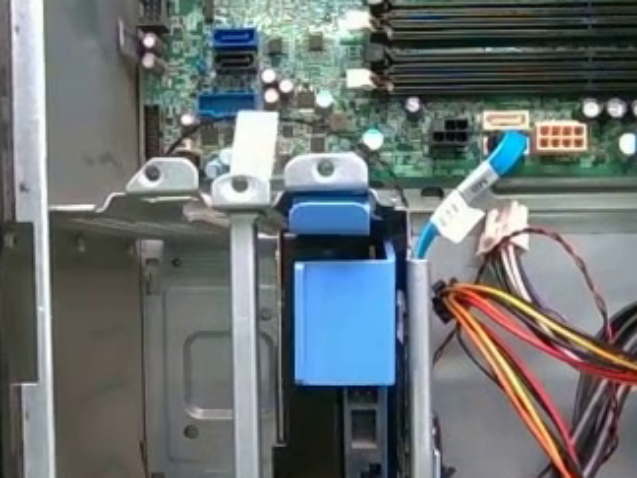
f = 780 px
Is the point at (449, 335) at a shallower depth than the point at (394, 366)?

Nope

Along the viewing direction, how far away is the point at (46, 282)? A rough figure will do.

I'd estimate 0.16m.

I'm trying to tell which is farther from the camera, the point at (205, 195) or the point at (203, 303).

That's the point at (203, 303).

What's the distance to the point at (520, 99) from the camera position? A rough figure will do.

About 0.31m from the camera.

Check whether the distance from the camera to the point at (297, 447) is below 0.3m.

Yep

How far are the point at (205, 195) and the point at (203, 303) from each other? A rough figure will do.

I'd say 0.16m.

